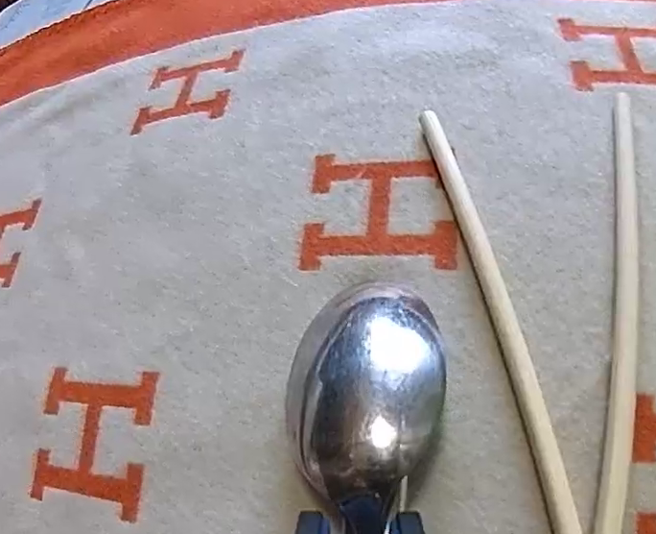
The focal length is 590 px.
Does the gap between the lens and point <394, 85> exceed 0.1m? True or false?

True.

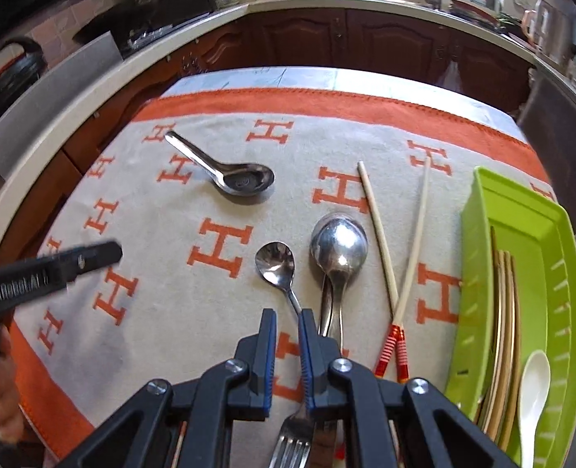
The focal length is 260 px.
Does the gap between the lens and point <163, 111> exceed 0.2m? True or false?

True.

